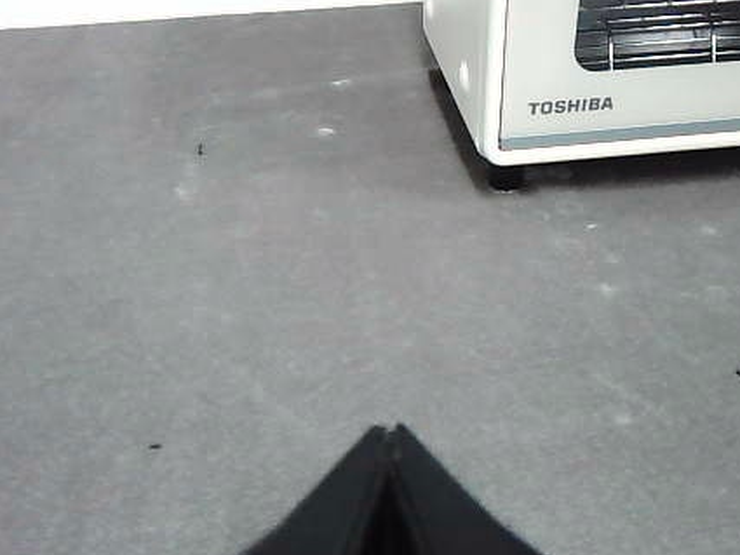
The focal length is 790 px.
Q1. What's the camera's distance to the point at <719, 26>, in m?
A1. 0.366

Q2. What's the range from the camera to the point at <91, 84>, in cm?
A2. 56.7

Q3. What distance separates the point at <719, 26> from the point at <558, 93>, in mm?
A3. 79

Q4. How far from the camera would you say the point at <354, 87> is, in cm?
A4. 54.3

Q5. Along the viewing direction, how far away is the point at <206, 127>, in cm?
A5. 49.8

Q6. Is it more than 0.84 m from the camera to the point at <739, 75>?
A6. No.

